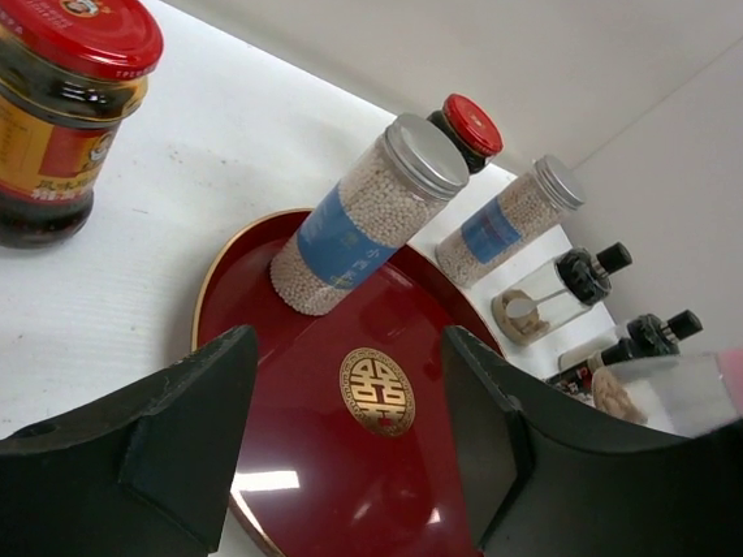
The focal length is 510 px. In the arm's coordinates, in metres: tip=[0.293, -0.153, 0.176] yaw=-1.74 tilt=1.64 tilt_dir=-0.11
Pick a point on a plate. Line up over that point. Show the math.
Plate: at (348, 488)
Where the gripper would land: (147, 505)
Gap right in the image ~ 0.117 m
Gap up in the image ~ 0.036 m
Image right, in the arm's axes = (cos(yaw), sin(yaw)) = (cos(-1.74), sin(-1.74)) = (-0.168, -0.986)
Image up, in the arm's axes = (-sin(yaw), cos(yaw)) = (0.986, -0.168)
Move = gap right * image right + gap up * image up = 0.117 * (-0.168, -0.986) + 0.036 * (0.986, -0.168) = (0.016, -0.121) m
New position = tip + move = (0.293, -0.153) + (0.016, -0.121) = (0.309, -0.274) m
Distance to move = sqrt(0.016**2 + (-0.121)**2) = 0.122 m
Lined up before moving (within 0.02 m)? 0.122 >= 0.02, so no
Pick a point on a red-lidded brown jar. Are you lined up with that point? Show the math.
Red-lidded brown jar: at (67, 42)
Where the gripper would land: (147, 505)
Gap right in the image ~ -0.113 m
Gap up in the image ~ 0.102 m
Image right, in the arm's axes = (cos(yaw), sin(yaw)) = (cos(-1.74), sin(-1.74)) = (-0.168, -0.986)
Image up, in the arm's axes = (-sin(yaw), cos(yaw)) = (0.986, -0.168)
Move = gap right * image right + gap up * image up = -0.113 * (-0.168, -0.986) + 0.102 * (0.986, -0.168) = (0.120, 0.094) m
New position = tip + move = (0.293, -0.153) + (0.120, 0.094) = (0.413, -0.059) m
Distance to move = sqrt(0.120**2 + 0.094**2) = 0.152 m
Lined up (within 0.02 m)? 0.152 >= 0.02, so no
